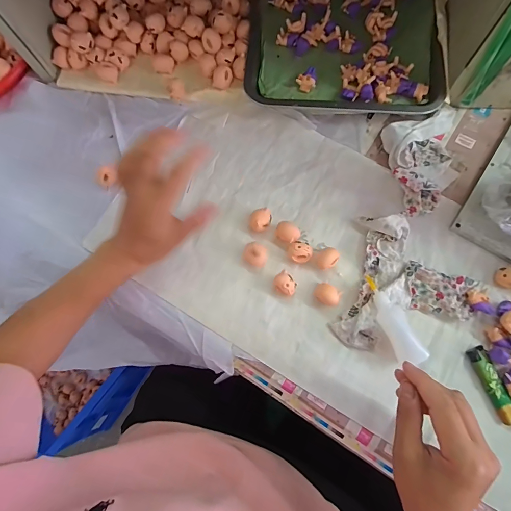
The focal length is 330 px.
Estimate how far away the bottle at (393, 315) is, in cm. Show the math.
Opposite edges: (366, 275), (417, 364)
Actual span ≈ 11.3 cm
Span in the image = √((417 - 366)² + (364 - 275)²) = 103 px
Distance from the camera = focal length × actual span / span in the image = 330 × 11.3 / 103 = 36.2 cm
